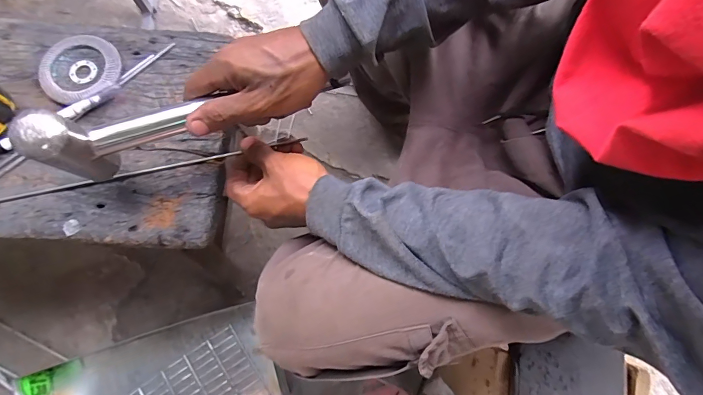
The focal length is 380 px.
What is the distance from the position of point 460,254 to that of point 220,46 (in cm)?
34.8

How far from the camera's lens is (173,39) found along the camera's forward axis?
0.435m

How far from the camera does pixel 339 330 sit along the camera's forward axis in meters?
0.309

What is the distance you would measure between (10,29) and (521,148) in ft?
1.881

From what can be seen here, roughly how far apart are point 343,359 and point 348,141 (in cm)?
58.2

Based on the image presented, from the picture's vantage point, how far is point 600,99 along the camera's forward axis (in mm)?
251

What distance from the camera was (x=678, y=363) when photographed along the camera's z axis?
8.55 inches

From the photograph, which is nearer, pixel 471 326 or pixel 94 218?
pixel 471 326

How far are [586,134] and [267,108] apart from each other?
0.233 meters

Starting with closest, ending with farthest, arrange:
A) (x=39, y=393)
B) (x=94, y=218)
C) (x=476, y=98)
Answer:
(x=94, y=218) < (x=476, y=98) < (x=39, y=393)

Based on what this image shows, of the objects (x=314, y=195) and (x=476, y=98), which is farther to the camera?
(x=476, y=98)

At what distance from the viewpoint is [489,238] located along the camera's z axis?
281mm

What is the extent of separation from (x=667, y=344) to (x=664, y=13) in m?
0.180

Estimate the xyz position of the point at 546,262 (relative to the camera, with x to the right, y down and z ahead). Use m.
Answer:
(0.132, 0.044, 0.260)

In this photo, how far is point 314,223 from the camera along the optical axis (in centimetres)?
33.3

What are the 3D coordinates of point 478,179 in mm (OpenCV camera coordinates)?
(136, -19, 411)

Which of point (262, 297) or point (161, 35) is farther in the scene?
point (161, 35)

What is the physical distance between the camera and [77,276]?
0.754 meters

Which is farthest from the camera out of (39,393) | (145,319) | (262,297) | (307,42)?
(145,319)

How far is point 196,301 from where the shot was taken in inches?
29.43

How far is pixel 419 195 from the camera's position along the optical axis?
0.314 meters

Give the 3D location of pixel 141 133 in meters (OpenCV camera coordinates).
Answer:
(-0.176, -0.053, 0.322)

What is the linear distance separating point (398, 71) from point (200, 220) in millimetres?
266
